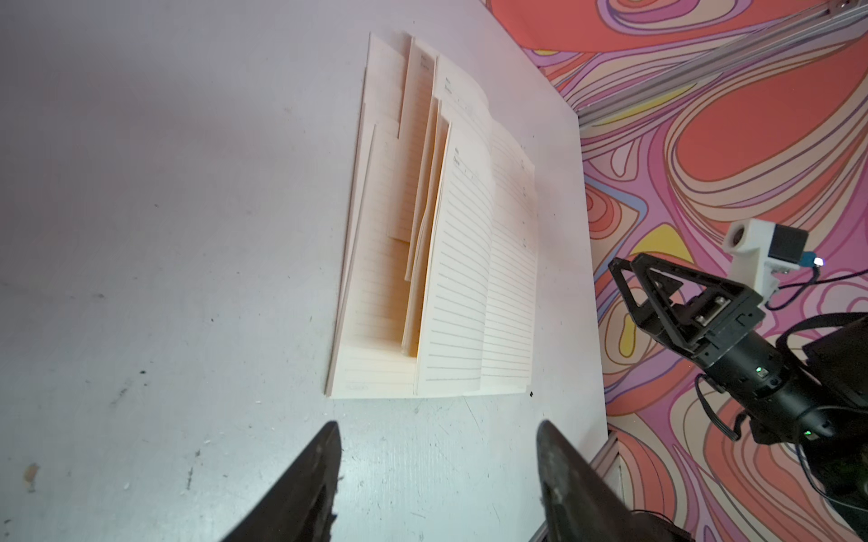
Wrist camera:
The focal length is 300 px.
Distance from the claw tips to the notebook at pixel column 438, row 279 is estimated at 0.15 m.
Distance from the claw tips to the page at pixel column 459, row 253 is estimated at 0.18 m.
